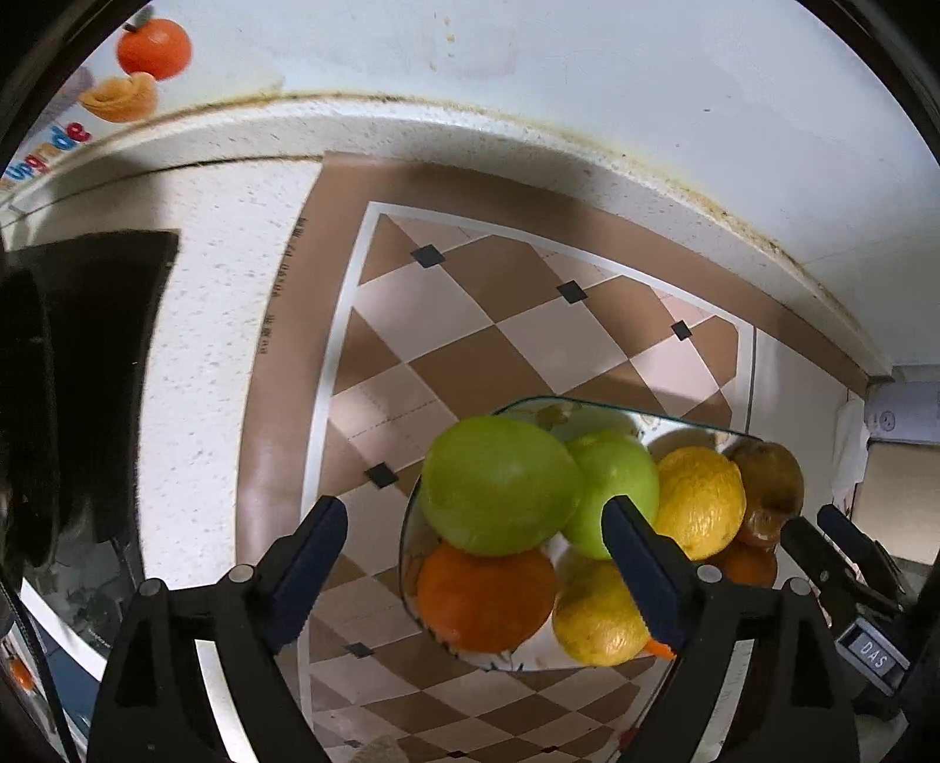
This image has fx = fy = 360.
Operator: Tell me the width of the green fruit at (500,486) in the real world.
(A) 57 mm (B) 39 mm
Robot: A
